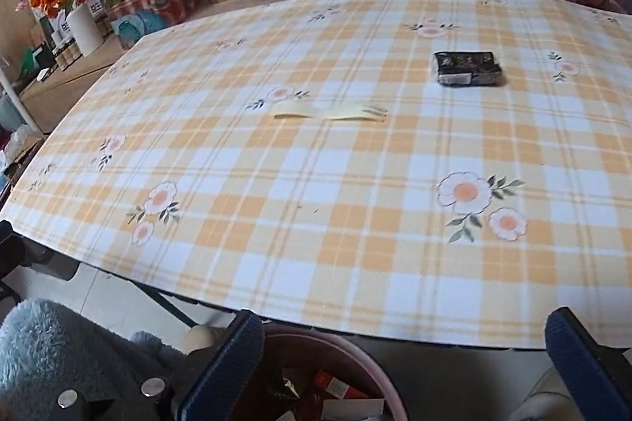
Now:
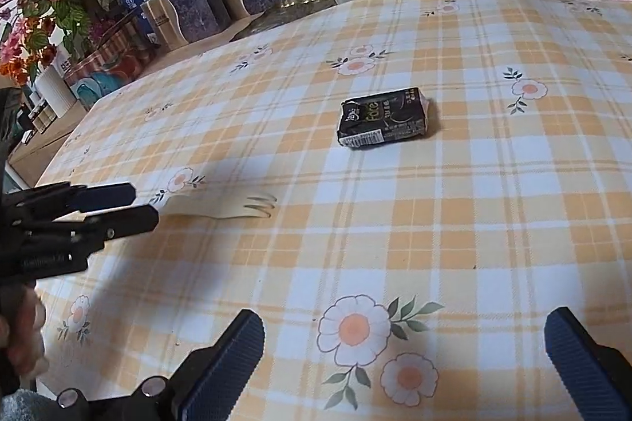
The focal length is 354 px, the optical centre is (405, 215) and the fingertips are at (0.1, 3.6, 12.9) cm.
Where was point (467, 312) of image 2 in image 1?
[541, 188]
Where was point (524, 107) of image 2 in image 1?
[564, 78]
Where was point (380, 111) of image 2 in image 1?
[466, 63]
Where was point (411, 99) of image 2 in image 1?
[488, 59]
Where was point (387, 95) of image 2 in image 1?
[469, 53]
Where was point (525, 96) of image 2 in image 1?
[564, 72]
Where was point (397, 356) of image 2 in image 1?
[498, 209]
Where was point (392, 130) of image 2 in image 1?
[478, 76]
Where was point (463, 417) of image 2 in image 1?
[546, 249]
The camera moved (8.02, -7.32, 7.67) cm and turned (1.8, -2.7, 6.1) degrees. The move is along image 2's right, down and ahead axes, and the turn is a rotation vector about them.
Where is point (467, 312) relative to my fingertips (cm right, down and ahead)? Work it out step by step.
Same point in image 1: (541, 188)
Lens distortion: small
Without the rotation = (541, 188) rotated by (-1.8, 2.7, -6.1) degrees = (557, 183)
Parallax in y = 183 - 312 = -129 px
Pixels from centre = 183 - 215 = -32 px
Depth = (focal length * move down - pixels from centre * move ahead) / parallax = (354 * (-7.32) - (-32) * 7.67) / (-129) = (-2591.28 - (-245.44)) / (-129) = -2345.84 / (-129) = 18.2 cm
Right of the camera ≈ 3.3 cm
Down from the camera ≈ 5.1 cm
From the fingertips = (right, down, depth) - fingertips = (3.3, 5.1, 18.2) - (0.1, 3.6, 12.9) = (3.2, 1.5, 5.3) cm
If I closed now, would that point be between the fingertips? no
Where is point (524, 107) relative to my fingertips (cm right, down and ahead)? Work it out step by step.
Same point in image 1: (564, 78)
Lens distortion: too large to triangulate
Depth by eye ≈ 26.2 cm
Right of the camera ≈ 9.4 cm
Down from the camera ≈ -8.6 cm
From the fingertips = (right, down, depth) - fingertips = (9.4, -8.6, 26.2) - (0.1, 3.6, 12.9) = (9.3, -12.2, 13.3) cm
If I closed now, would that point be between the fingertips? no
